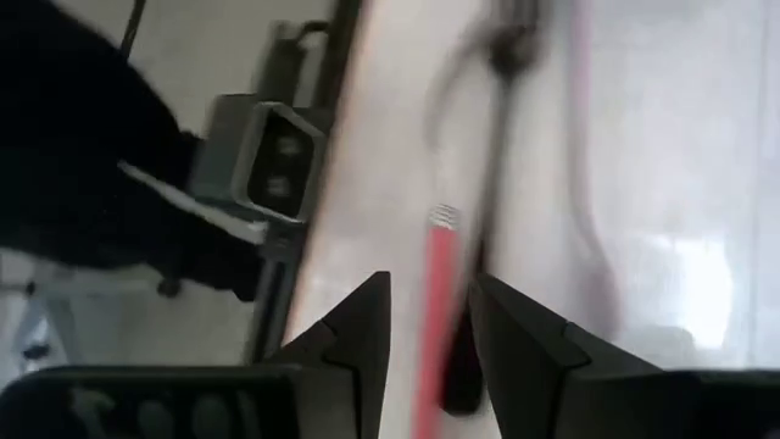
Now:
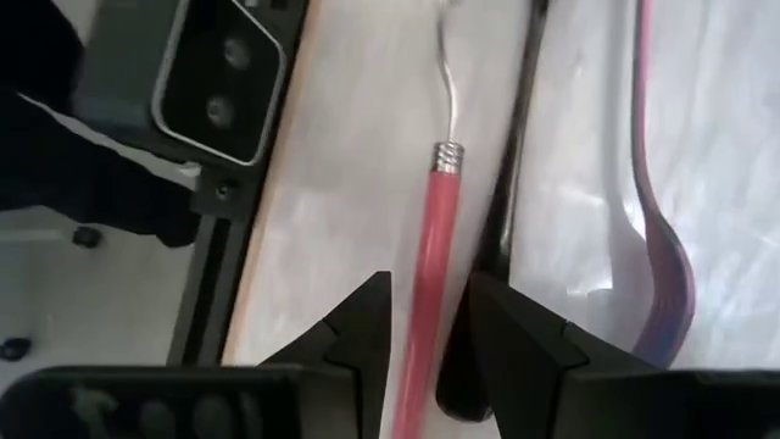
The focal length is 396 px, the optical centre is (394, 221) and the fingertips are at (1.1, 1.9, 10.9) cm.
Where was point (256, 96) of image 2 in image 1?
[303, 173]
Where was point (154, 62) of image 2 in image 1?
[236, 158]
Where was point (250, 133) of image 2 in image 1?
[298, 199]
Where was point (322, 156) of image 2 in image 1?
[350, 215]
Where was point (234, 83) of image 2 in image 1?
[290, 166]
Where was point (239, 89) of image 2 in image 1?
[291, 169]
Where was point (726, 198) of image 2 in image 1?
[658, 246]
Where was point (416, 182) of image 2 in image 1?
[420, 236]
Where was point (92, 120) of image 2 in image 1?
[198, 196]
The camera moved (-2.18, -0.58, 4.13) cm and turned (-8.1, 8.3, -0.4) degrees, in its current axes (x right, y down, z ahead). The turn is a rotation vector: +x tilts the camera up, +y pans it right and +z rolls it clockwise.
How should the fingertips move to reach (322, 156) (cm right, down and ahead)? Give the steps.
In image 1: (350, 215)
Lens distortion: small
Without the rotation = (350, 215) rotated by (8.1, -8.3, 0.4) degrees = (290, 157)
Disparity in x = 290 − 322 = -32 px
Pixels from centre = 290 − 394 = -104 px
Depth = (focal length × move right − pixels from centre × move ahead) ÷ disparity = (396 × (-2.18) − (-104) × 4.13) ÷ (-32) = (-863.28 − (-429.52)) ÷ (-32) = -433.76 ÷ (-32) = 13.6 cm
Right of the camera = (x − centre x) × depth ÷ focal length = (322 − 394) × 13.6 ÷ 396 = -2.5 cm
Down from the camera = (y − centre y) × depth ÷ focal length = (156 − 221) × 13.6 ÷ 396 = -2.2 cm
From the fingertips = (right, down, depth) − fingertips = (-2.5, -2.2, 13.6) − (1.1, 1.9, 10.9) = (-3.6, -4.1, 2.7) cm
Would the fingertips close on that exact spot? no
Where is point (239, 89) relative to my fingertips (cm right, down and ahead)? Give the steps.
In image 1: (291, 169)
Lens distortion: small, but there's too little parallax to triangulate reliably
Estimated depth ≈ 11.7 cm
Right of the camera = (x − centre x) × depth ÷ focal length = (239 − 394) × 11.7 ÷ 396 = -4.6 cm
Down from the camera = (y − centre y) × depth ÷ focal length = (89 − 221) × 11.7 ÷ 396 = -3.9 cm
From the fingertips = (right, down, depth) − fingertips = (-4.6, -3.9, 11.7) − (1.1, 1.9, 10.9) = (-5.7, -5.8, 0.8) cm
Would the fingertips close on that exact spot? no
